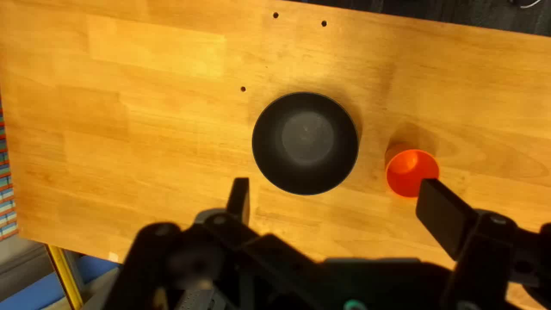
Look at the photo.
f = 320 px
Query: Work out whether the point at (125, 59) or the point at (470, 111) is the more distant one.
Result: the point at (125, 59)
Query: Give a pixel on the cup, and its distance along the optical axis in m.
Result: (406, 168), 0.55 meters
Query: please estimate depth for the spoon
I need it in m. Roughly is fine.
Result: not in the image
Query: What's the distance from my viewpoint to the table at (150, 129) (m)? Roughly is fine.
Result: 0.63 meters
